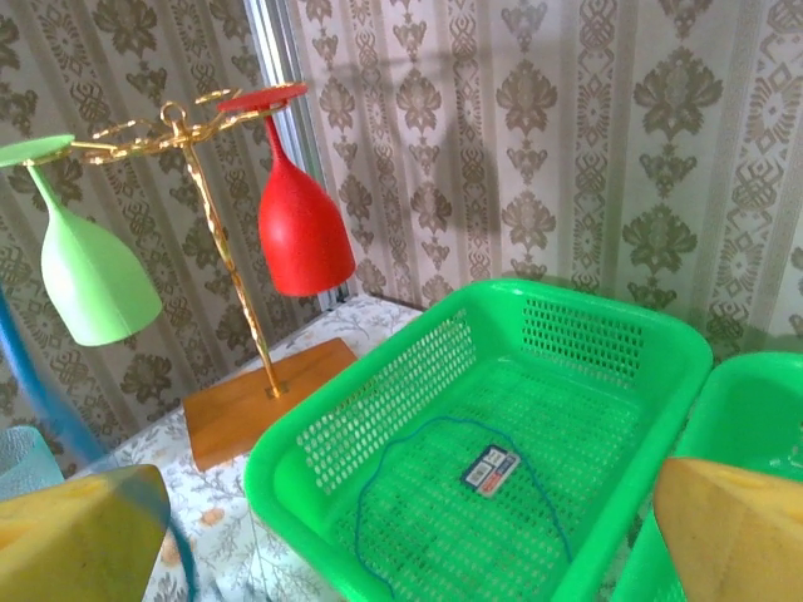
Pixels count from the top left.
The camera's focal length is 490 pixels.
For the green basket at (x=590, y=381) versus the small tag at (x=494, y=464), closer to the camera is the small tag.
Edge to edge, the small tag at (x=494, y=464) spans 3.1 cm.
